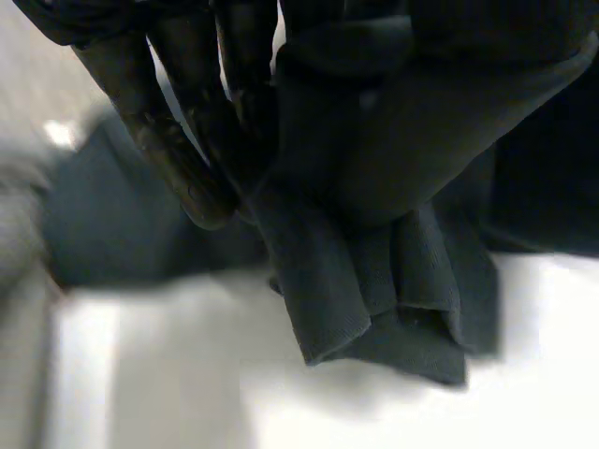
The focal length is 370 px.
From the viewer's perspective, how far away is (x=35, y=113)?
546 millimetres

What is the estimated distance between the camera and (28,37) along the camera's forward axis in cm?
49.8

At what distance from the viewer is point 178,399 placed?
10.05 inches

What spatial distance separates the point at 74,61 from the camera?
0.531 meters
